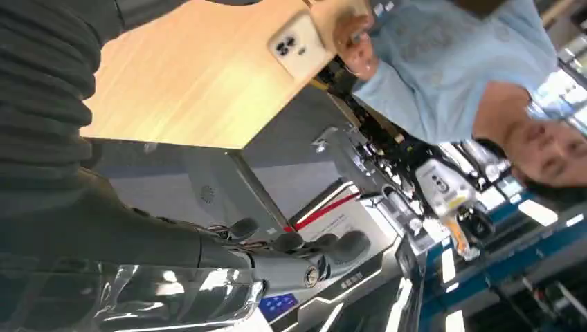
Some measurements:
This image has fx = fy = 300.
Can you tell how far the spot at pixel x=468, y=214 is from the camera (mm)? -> 1926
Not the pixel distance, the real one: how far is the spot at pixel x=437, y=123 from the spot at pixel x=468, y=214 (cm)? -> 137.5
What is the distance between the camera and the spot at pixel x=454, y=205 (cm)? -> 189.6
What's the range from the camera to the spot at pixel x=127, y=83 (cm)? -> 38.2
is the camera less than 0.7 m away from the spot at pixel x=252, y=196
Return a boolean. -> false
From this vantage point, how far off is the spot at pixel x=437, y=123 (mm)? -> 839
